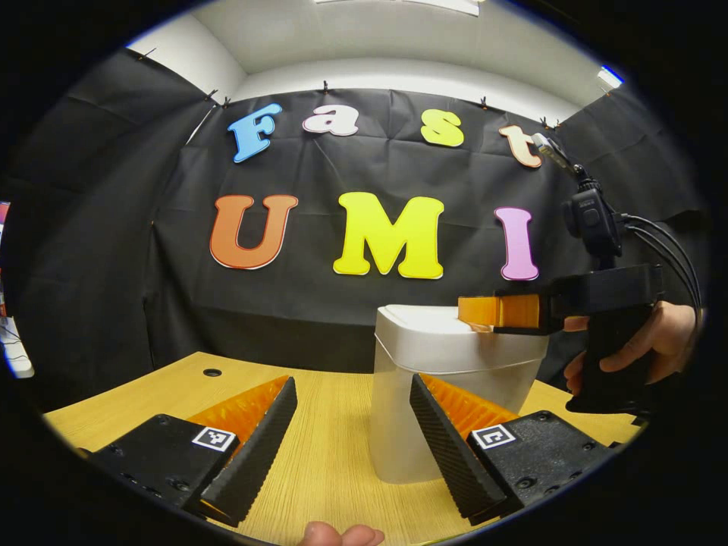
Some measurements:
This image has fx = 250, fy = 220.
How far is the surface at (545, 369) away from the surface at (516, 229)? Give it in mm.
608 mm

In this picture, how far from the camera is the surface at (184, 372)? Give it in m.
It's 0.448 m away.

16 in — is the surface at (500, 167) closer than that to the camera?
No

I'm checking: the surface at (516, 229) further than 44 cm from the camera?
Yes

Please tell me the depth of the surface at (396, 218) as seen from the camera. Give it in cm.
74.1 cm, roughly.

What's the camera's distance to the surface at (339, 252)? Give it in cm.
Somewhere near 72.2 cm.

